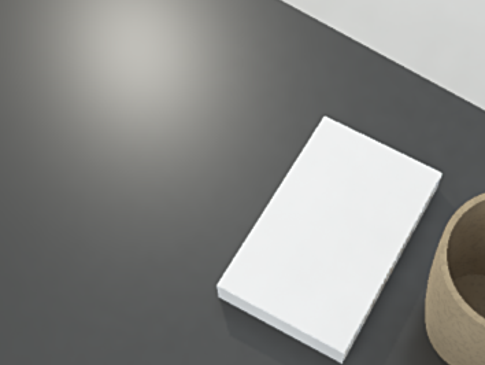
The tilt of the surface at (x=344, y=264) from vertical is 90°.
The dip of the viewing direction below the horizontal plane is 63°.
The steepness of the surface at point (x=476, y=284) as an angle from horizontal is 0°.
